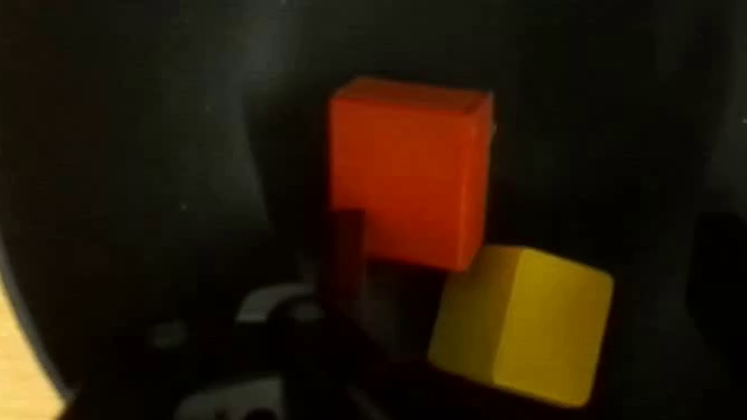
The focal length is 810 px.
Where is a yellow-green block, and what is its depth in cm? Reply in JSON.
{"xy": [522, 316], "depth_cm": 15.0}
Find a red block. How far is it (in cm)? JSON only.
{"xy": [409, 131], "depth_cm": 14.6}
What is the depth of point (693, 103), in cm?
17.4
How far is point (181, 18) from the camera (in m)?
0.143
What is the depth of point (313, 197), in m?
0.169
